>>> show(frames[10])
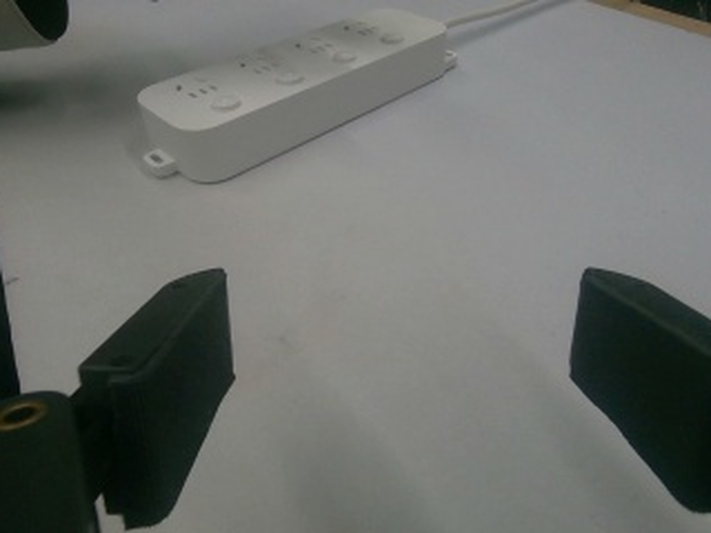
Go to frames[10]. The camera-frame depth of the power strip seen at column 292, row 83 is 26.8 centimetres.
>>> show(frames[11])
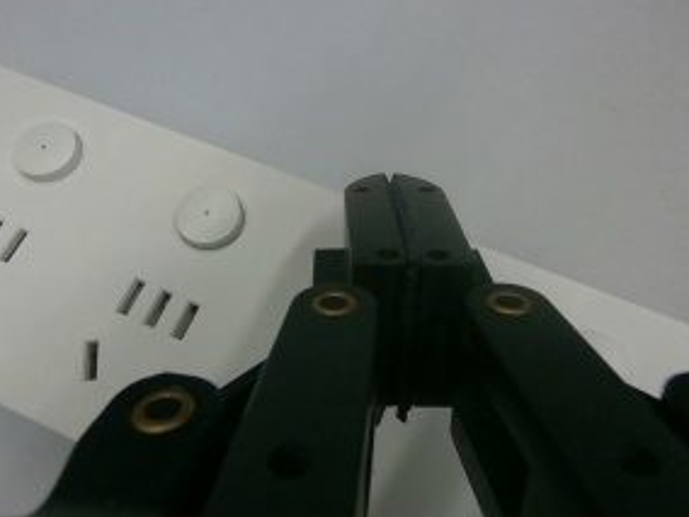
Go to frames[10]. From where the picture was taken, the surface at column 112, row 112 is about 30.8 centimetres away.
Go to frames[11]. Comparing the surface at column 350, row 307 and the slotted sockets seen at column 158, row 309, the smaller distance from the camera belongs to the surface at column 350, row 307.
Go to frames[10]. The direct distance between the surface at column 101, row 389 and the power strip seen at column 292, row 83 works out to 23.6 centimetres.
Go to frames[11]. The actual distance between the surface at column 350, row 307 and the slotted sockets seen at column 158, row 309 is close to 5.4 centimetres.
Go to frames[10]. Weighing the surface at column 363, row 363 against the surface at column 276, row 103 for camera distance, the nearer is the surface at column 363, row 363.
